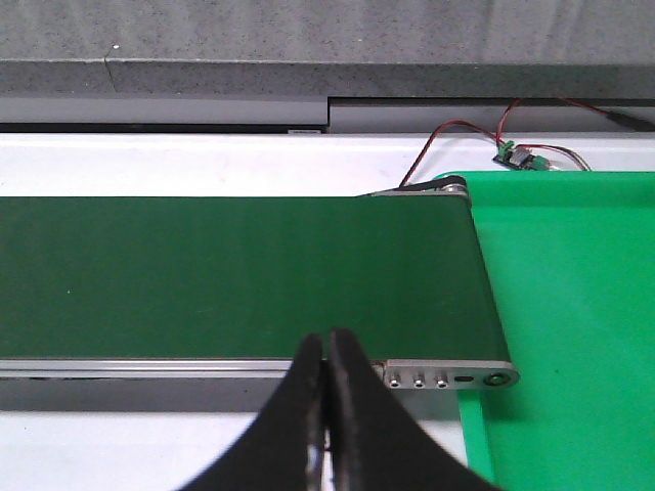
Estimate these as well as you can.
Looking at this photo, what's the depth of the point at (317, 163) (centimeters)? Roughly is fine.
About 55 cm.
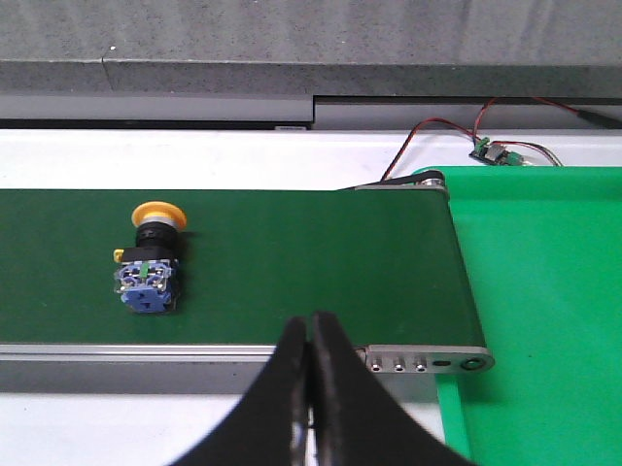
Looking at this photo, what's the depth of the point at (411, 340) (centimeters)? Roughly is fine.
About 31 cm.
